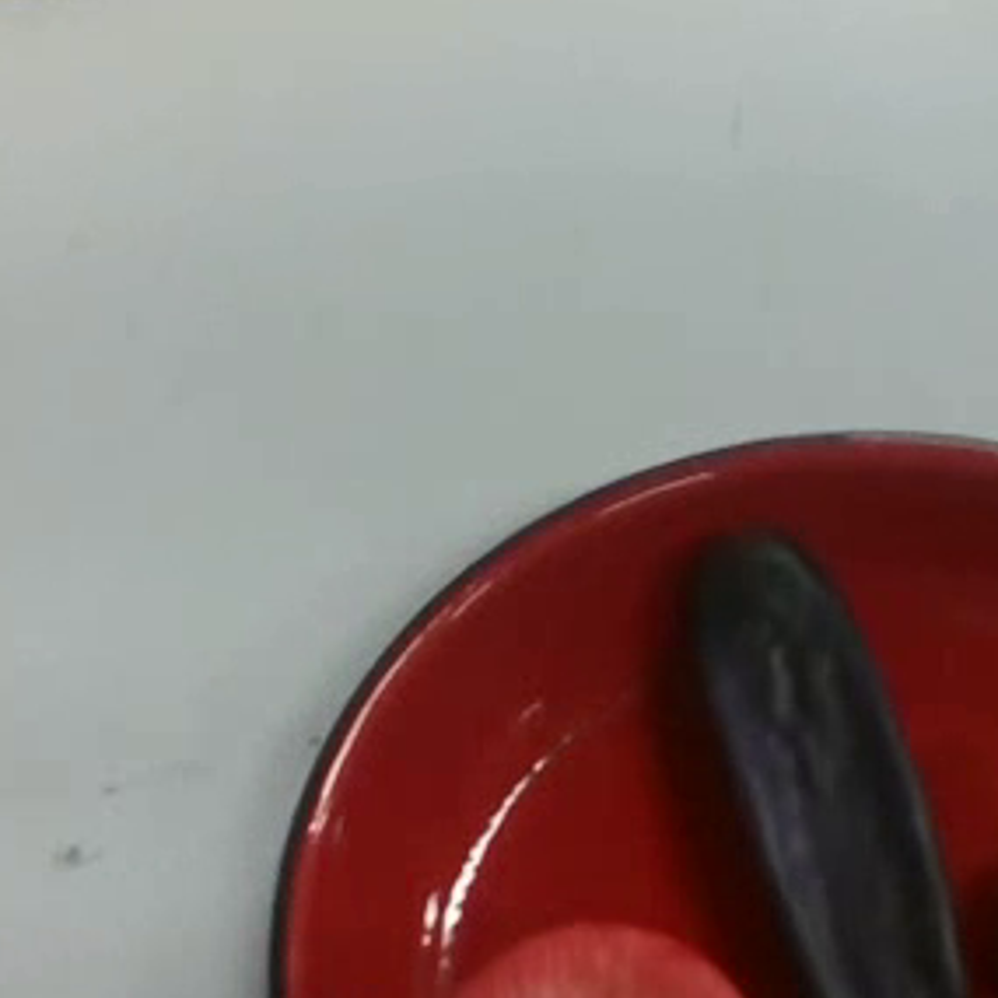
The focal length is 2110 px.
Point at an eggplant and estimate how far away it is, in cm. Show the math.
Pixel: (817, 758)
Edges: (808, 986), (956, 943)
Apparent span = √((956 - 808)² + (986 - 943)²) = 154 px
Real span ≈ 3.0 cm
Depth = focal length × real span / apparent span = 2110 × 3.0 / 154 = 41.1 cm
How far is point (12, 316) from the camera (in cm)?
57.6
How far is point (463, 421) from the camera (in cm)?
54.1
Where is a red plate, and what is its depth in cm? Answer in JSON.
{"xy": [513, 782], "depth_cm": 47.8}
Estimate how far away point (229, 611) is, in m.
0.517
